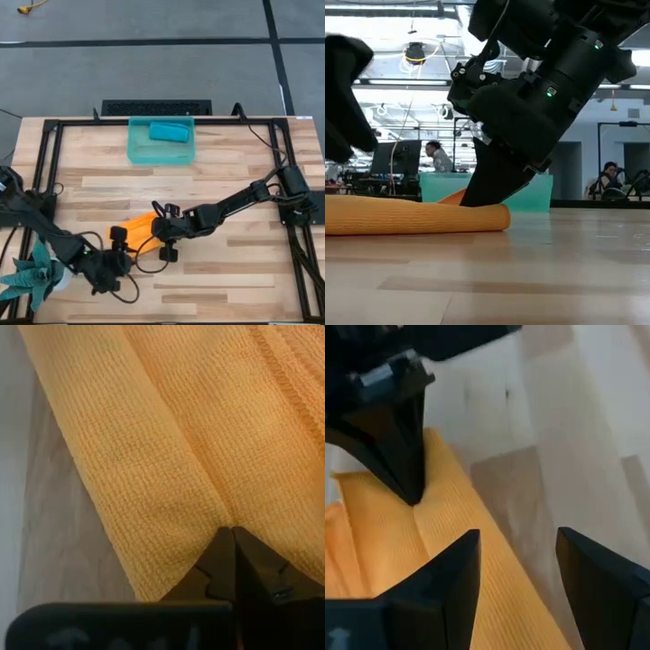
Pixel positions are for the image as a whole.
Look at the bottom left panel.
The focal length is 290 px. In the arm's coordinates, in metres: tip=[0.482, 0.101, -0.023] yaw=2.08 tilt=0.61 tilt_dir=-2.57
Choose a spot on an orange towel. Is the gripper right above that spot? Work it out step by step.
Orange towel: at (254, 443)
Where the gripper would land: (227, 538)
Gap right in the image ≈ 0.011 m
Gap up in the image ≈ 0.035 m
Image right, in the arm's axes = (cos(yaw), sin(yaw)) = (cos(2.08), sin(2.08)) = (-0.487, 0.873)
Image up, in the arm's axes = (-sin(yaw), cos(yaw)) = (-0.873, -0.487)
Move = gap right × image right + gap up × image up = 0.011 × (-0.487, 0.873) + 0.035 × (-0.873, -0.487) = (-0.036, -0.007) m
Target = tip + move = (0.482, 0.101) + (-0.036, -0.007) = (0.446, 0.094) m
Distance to move = √((-0.036)² + (-0.007)²) = 0.037 m
Lined up (within 0.02 m)? 0.037 ≥ 0.02, so no
